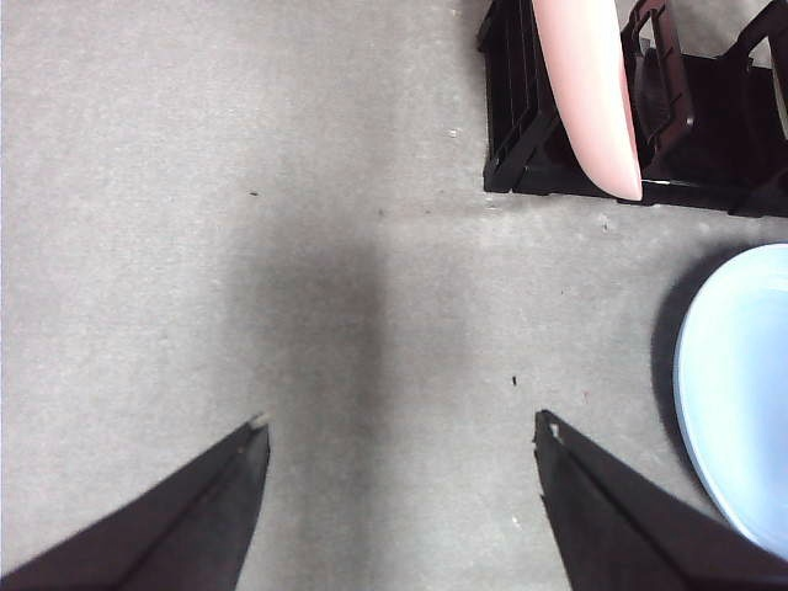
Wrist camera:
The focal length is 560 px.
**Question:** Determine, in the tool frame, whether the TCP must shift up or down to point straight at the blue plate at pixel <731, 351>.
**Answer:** Down.

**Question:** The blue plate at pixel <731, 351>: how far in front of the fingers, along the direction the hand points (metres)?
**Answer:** 0.205 m forward.

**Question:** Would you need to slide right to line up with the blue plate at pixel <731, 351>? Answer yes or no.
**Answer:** Yes.

